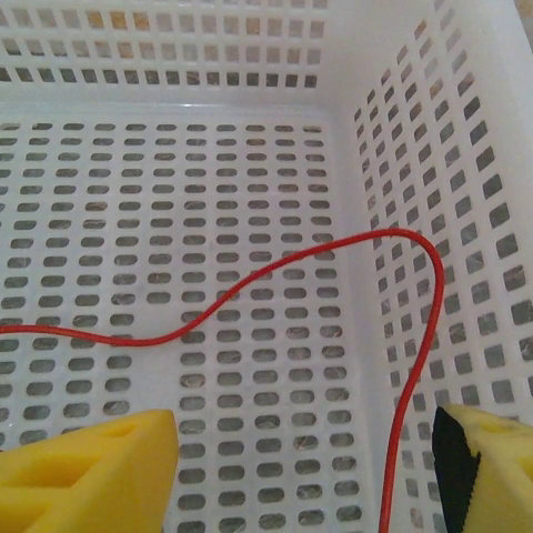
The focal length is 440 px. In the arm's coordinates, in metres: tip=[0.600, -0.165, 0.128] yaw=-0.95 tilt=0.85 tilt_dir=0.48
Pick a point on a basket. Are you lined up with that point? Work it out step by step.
Basket: at (144, 150)
Spot straight below the gripper: (268, 438)
Gap right in the image ≈ -0.067 m
Gap up in the image ≈ 0.138 m
Image right, in the arm's axes = (cos(yaw), sin(yaw)) = (cos(-0.95), sin(-0.95)) = (0.582, -0.813)
Image up, in the arm's axes = (-sin(yaw), cos(yaw)) = (0.813, 0.582)
Move = gap right * image right + gap up * image up = -0.067 * (0.582, -0.813) + 0.138 * (0.813, 0.582) = (0.073, 0.135) m
Target = tip + move = (0.600, -0.165) + (0.073, 0.135) = (0.673, -0.030) m
Length of the move = sqrt(0.073^2 + 0.135^2) = 0.153 m
Lined up (within 0.02 m)? 0.153 >= 0.02, so no
